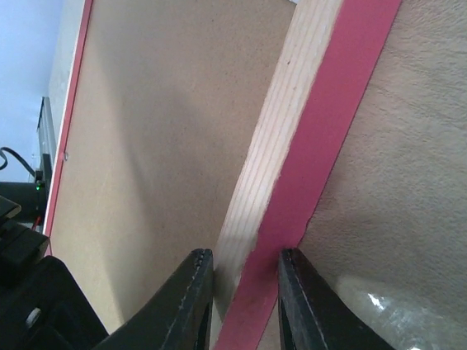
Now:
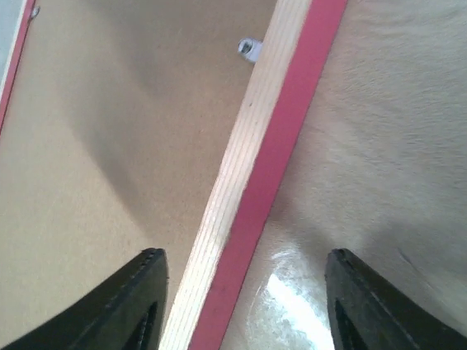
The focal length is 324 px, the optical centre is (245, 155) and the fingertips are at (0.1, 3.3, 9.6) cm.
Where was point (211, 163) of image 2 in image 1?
[244, 140]
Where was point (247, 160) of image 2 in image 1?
[281, 139]
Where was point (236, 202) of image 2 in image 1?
[266, 195]
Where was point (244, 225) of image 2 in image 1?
[279, 223]
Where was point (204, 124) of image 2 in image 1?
[238, 92]
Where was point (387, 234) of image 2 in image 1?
out of view
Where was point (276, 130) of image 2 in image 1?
[324, 94]
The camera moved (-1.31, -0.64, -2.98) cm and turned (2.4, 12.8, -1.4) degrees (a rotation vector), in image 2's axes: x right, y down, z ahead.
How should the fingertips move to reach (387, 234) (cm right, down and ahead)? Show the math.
Same point in image 1: out of view, so can't triangulate
Depth ≈ 9.5 cm
Right of the camera = (x - centre x) · depth / focal length = (387 - 245) · 9.5 / 324 = 4.2 cm
Down from the camera = (y - centre y) · depth / focal length = (234 - 155) · 9.5 / 324 = 2.3 cm
From the fingertips = (right, down, depth) - fingertips = (4.2, 2.3, 9.5) - (0.1, 3.3, 9.6) = (4.1, -1.0, -0.1) cm
Between the fingers? maybe
